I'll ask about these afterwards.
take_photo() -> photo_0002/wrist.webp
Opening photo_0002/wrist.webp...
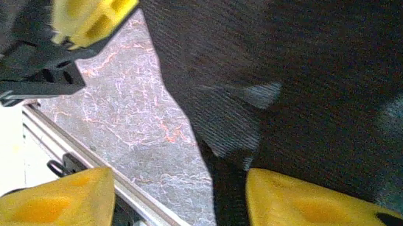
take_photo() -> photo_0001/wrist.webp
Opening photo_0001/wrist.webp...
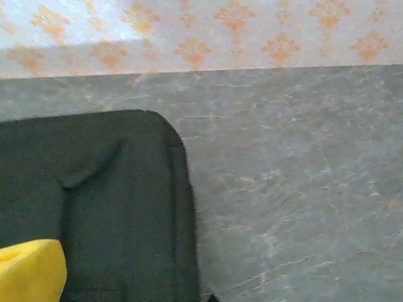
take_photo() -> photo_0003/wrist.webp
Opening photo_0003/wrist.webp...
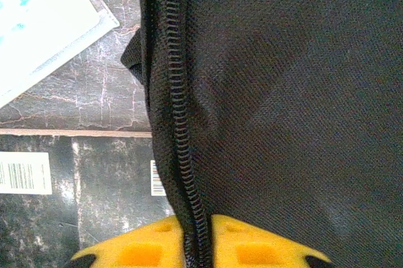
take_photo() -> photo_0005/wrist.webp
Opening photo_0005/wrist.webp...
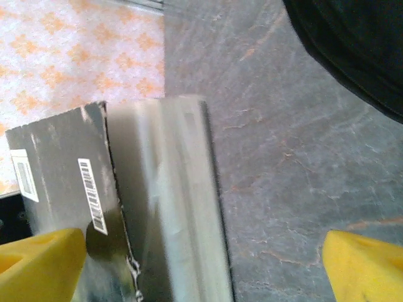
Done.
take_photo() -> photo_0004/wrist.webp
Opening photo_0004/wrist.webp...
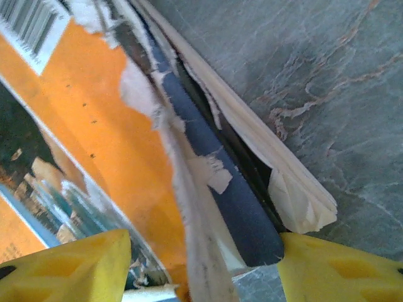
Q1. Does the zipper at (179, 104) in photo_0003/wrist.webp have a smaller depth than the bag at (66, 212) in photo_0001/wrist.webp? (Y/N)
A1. Y.

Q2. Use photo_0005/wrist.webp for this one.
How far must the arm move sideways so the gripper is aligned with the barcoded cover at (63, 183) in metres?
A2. Left: 0.057 metres.

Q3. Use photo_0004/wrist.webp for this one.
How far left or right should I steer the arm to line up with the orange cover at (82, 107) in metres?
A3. Left: 0.047 metres.

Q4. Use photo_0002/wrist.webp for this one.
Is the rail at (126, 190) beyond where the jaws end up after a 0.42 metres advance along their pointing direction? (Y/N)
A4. N.

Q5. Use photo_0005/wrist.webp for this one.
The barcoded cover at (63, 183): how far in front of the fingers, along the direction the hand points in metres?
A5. 0.014 metres.

